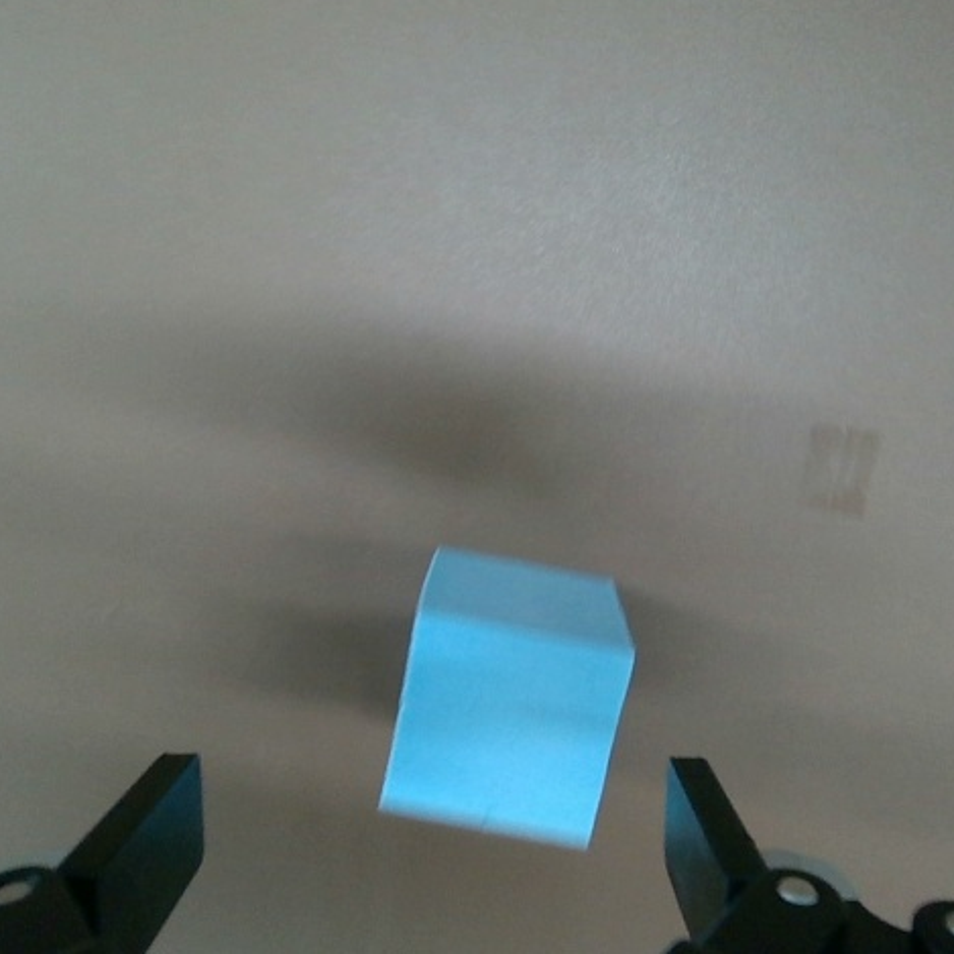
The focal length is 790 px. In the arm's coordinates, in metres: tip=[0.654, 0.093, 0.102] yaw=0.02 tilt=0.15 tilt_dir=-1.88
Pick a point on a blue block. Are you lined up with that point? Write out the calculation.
Blue block: pixel (505, 694)
Going straight down, the gripper lands at: (460, 641)
Gap right in the image ≈ 0.013 m
Gap up in the image ≈ -0.016 m
Image right, in the arm's axes = (cos(yaw), sin(yaw)) = (cos(0.02), sin(0.02)) = (1.000, 0.020)
Image up, in the arm's axes = (-sin(yaw), cos(yaw)) = (-0.020, 1.000)
Move = gap right · image right + gap up · image up = 0.013 · (1.000, 0.020) + (-0.016) · (-0.020, 1.000) = (0.013, -0.016) m
Target = tip + move = (0.654, 0.093) + (0.013, -0.016) = (0.667, 0.077) m
Distance to move = √(0.013² + (-0.016)²) = 0.021 m
Lined up (within 0.02 m)? 0.021 ≥ 0.02, so no
